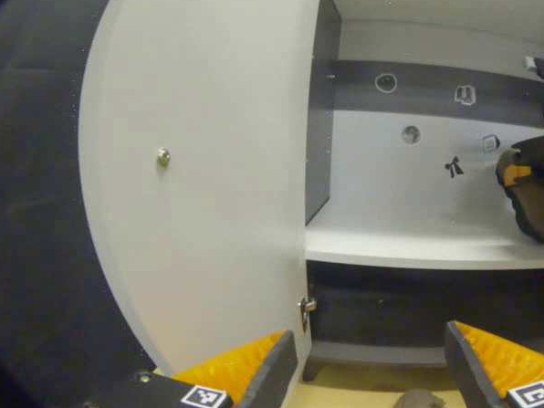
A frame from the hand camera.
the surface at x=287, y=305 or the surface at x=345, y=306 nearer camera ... the surface at x=287, y=305
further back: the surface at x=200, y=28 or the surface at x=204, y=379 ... the surface at x=200, y=28
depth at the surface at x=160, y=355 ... 12.9 cm
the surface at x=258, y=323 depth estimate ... 24.8 cm
